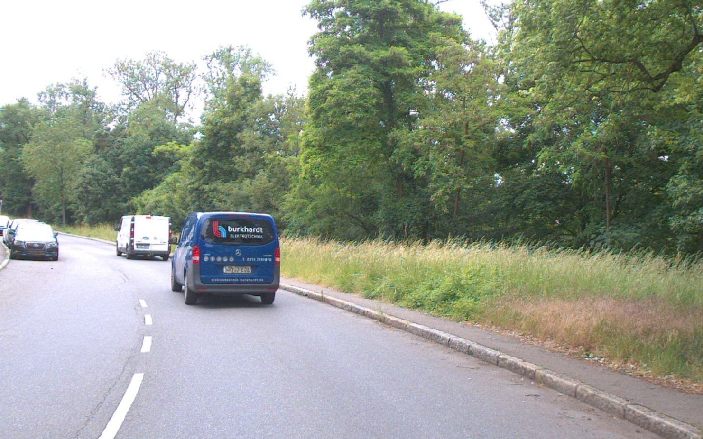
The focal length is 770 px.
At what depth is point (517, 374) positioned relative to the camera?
28.3ft

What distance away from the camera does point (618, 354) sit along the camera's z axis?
9100mm

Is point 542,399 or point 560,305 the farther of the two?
point 560,305

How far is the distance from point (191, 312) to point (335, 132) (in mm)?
18278

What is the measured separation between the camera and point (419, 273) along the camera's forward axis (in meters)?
16.7

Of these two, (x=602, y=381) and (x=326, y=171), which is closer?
(x=602, y=381)

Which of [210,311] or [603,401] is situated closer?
[603,401]

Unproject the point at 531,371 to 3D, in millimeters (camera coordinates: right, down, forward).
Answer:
(1950, 1579, 8290)

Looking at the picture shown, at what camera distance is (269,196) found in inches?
1694

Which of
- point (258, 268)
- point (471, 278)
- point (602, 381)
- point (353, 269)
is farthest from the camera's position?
point (353, 269)

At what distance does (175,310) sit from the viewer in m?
15.0

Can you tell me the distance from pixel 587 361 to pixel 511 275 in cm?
452

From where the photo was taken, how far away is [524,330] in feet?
37.7

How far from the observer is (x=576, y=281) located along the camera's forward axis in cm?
1313

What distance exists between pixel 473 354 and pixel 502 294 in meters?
3.19

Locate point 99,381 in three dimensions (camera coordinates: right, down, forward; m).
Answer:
(-2.66, 1.64, 8.09)

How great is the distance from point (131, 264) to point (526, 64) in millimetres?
22289

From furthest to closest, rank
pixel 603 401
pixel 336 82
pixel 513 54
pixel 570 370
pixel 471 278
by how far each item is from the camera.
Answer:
pixel 336 82 → pixel 471 278 → pixel 513 54 → pixel 570 370 → pixel 603 401

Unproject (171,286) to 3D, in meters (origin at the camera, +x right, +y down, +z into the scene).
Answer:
(-4.86, 1.74, 20.76)

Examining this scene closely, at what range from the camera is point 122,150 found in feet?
260

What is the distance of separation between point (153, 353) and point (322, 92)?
72.1ft

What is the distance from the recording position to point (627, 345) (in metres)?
9.12

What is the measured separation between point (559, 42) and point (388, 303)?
723 cm
